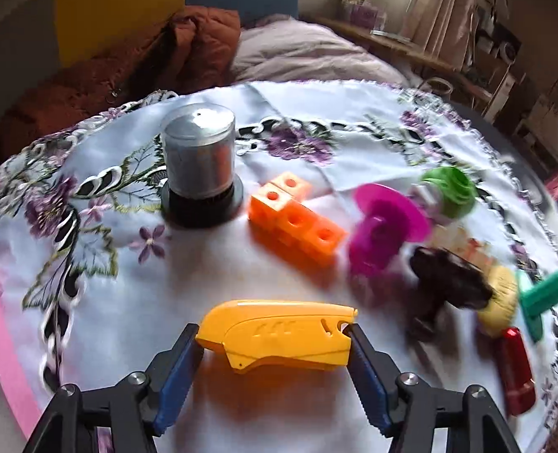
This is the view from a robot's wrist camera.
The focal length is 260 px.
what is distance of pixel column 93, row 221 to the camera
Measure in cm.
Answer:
14.9
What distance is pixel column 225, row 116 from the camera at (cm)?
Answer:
13.4
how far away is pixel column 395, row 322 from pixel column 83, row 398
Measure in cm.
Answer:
16.1
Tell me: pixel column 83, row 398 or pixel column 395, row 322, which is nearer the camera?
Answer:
pixel column 83, row 398
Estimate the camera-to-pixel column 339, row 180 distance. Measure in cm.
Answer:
20.2
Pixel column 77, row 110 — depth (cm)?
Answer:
32.5
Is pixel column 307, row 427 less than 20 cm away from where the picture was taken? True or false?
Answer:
True.
